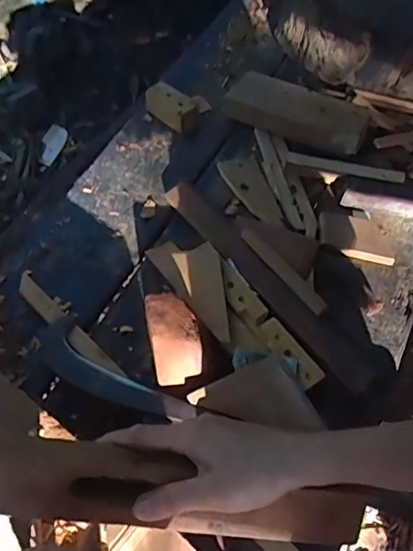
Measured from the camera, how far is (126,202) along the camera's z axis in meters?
0.92

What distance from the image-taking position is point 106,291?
80.3 centimetres

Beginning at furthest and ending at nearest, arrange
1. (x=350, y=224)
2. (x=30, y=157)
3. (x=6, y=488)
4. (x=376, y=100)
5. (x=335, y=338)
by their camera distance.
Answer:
(x=30, y=157) > (x=376, y=100) > (x=350, y=224) > (x=335, y=338) > (x=6, y=488)

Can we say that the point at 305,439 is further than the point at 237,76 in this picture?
No

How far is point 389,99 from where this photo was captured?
103.2 cm

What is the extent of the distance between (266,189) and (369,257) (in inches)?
8.84

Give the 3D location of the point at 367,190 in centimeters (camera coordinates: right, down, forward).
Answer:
(29.4, -15.4, 90.9)

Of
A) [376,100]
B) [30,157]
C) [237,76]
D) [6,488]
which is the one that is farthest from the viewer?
[30,157]

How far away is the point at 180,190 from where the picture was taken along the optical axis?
0.90 m

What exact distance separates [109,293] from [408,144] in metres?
0.67

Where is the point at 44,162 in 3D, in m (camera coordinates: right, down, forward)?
(-0.572, -0.399, 1.734)

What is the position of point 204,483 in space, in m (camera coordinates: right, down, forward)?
(-0.001, 0.145, 0.341)

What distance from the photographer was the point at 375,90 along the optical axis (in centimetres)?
103.0

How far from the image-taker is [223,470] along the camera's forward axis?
0.35 m

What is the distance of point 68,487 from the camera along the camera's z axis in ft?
1.17

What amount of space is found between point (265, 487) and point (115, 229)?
2.034ft

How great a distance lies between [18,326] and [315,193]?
61.5cm

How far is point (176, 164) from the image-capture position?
989 mm

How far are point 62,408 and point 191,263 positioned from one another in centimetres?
29.4

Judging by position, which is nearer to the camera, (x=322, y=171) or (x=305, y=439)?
(x=305, y=439)

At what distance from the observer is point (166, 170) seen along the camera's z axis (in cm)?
97.4

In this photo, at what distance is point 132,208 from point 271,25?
0.70 metres

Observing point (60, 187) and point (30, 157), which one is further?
point (30, 157)
